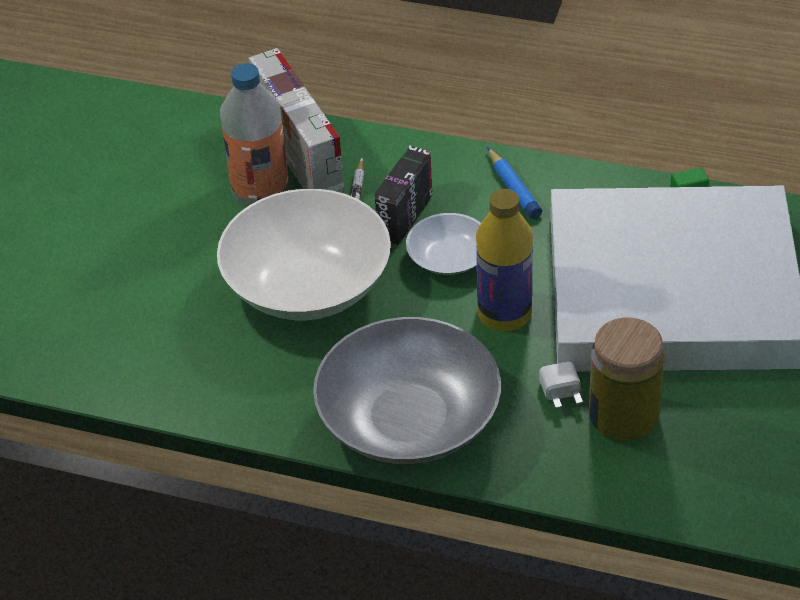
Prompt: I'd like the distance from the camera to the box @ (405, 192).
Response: About 203 cm

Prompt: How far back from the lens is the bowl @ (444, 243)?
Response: About 206 cm

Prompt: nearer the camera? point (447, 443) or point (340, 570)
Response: Point (340, 570)

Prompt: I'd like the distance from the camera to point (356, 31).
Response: About 347 cm

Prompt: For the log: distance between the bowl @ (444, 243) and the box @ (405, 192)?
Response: About 7 cm

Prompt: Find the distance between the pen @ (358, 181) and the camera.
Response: About 212 cm

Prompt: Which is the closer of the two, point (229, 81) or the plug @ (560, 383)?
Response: The plug @ (560, 383)

